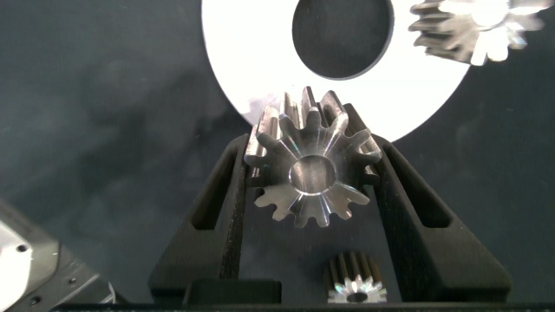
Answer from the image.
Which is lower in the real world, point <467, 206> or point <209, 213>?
point <467, 206>
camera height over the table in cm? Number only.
15.7
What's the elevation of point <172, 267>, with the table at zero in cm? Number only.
10.9
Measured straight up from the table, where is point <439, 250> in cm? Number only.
10.4
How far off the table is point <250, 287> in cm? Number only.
11.5
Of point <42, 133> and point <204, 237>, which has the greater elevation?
point <204, 237>
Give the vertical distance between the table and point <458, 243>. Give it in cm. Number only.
10.2
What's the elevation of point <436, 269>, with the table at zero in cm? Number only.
10.9
